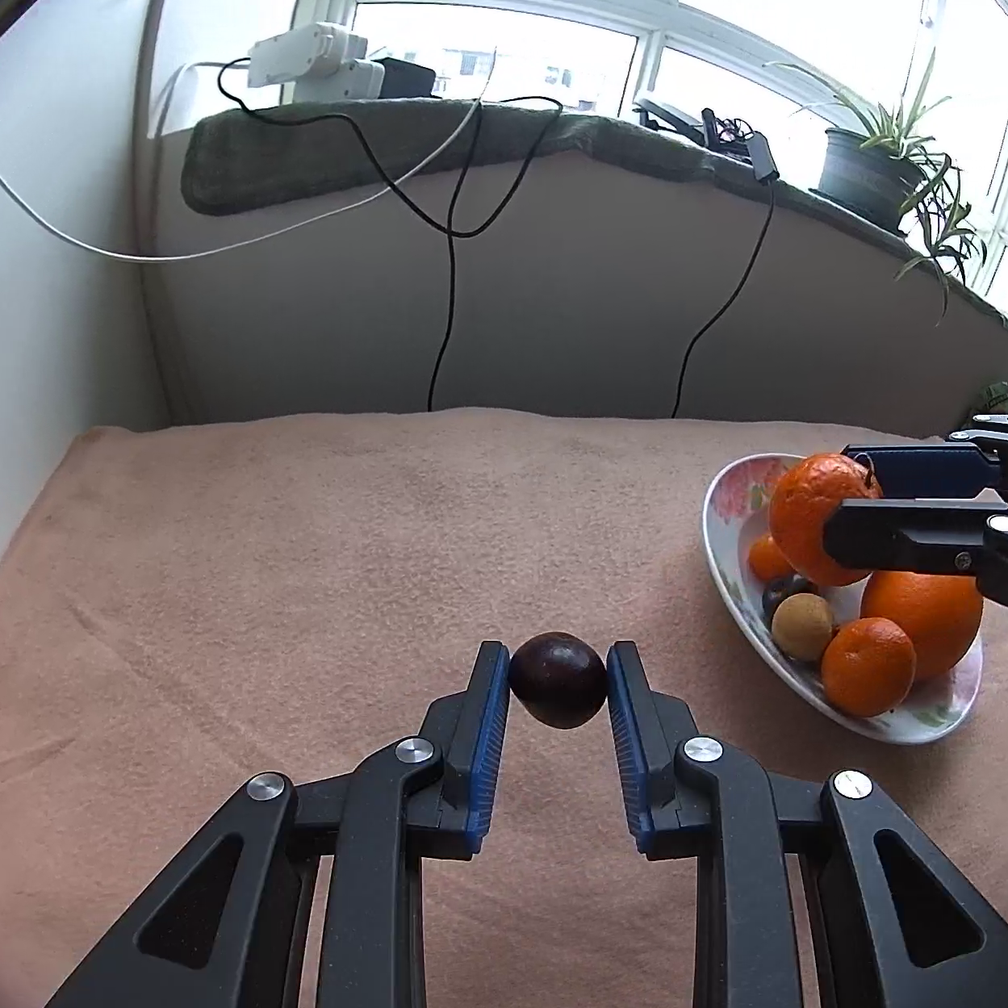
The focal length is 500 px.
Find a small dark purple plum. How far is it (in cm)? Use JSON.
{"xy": [558, 680], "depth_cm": 10.9}
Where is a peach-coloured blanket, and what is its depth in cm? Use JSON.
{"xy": [286, 558], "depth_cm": 19.2}
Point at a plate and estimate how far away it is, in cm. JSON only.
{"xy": [730, 509], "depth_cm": 23.3}
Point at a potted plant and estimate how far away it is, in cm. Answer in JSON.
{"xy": [872, 170], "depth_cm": 38.9}
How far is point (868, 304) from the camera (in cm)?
46.6
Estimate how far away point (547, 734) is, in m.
0.16
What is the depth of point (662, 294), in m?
0.41
